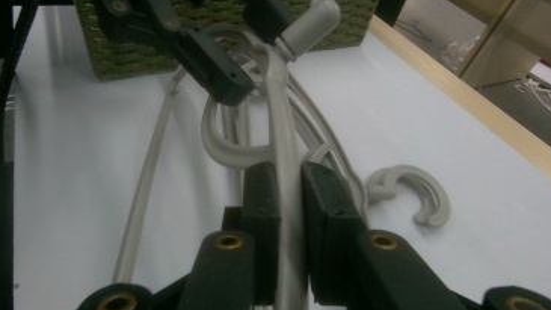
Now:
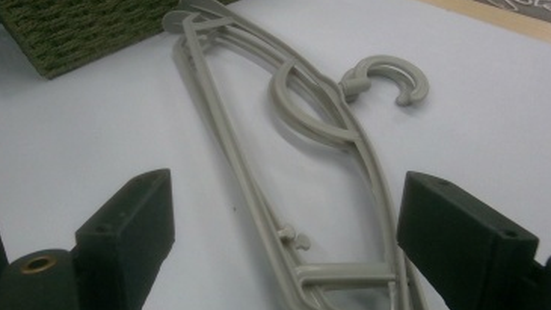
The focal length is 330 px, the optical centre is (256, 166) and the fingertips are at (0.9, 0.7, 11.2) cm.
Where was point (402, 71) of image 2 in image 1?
[429, 189]
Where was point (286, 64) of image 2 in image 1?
[324, 146]
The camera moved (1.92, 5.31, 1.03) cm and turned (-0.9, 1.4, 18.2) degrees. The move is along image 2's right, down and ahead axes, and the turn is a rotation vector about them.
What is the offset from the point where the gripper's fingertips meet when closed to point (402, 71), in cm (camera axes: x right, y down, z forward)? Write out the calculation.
Match in image 1: (429, 189)
Lens distortion: small
Corrected for the turn = (429, 189) rotated by (0.9, -1.4, -18.2) degrees = (417, 130)
Disparity in y = 130 - 71 = 59 px
Pixels from centre = 130 - 166 = -36 px
Depth = (focal length * move down - pixels from centre * move ahead) / disparity = (330 * 5.31 - (-36) * 1.03) / 59 = (1752.3 - (-37.08)) / 59 = 1789.38 / 59 = 30.3 cm
Right of the camera = (x - centre x) * depth / focal length = (402 - 256) * 30.3 / 330 = 13.4 cm
Down from the camera = (y - centre y) * depth / focal length = (71 - 166) * 30.3 / 330 = -8.7 cm
From the fingertips = (right, down, depth) - fingertips = (13.4, -8.7, 30.3) - (0.9, 0.7, 11.2) = (12.5, -9.4, 19.1) cm
Between the fingers? no
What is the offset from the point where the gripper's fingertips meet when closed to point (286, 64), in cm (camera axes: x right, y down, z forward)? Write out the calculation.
Match in image 1: (324, 146)
Lens distortion: small
Corrected for the turn = (324, 146) rotated by (0.9, -1.4, -18.2) degrees = (305, 122)
Disparity in y = 122 - 64 = 58 px
Pixels from centre = 122 - 166 = -44 px
Depth = (focal length * move down - pixels from centre * move ahead) / disparity = (330 * 5.31 - (-44) * 1.03) / 58 = (1752.3 - (-45.32)) / 58 = 1797.62 / 58 = 31.0 cm
Right of the camera = (x - centre x) * depth / focal length = (286 - 256) * 31.0 / 330 = 2.8 cm
Down from the camera = (y - centre y) * depth / focal length = (64 - 166) * 31.0 / 330 = -9.6 cm
From the fingertips = (right, down, depth) - fingertips = (2.8, -9.6, 31.0) - (0.9, 0.7, 11.2) = (1.9, -10.3, 19.8) cm
Between the fingers? no
